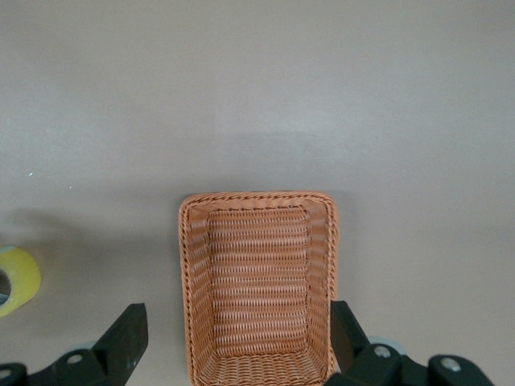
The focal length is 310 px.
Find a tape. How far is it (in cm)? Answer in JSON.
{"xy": [20, 275], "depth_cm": 50.1}
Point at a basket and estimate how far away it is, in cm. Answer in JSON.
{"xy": [258, 251], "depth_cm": 54.0}
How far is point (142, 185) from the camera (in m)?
0.530
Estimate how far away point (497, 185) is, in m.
0.530
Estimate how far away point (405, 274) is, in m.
0.549
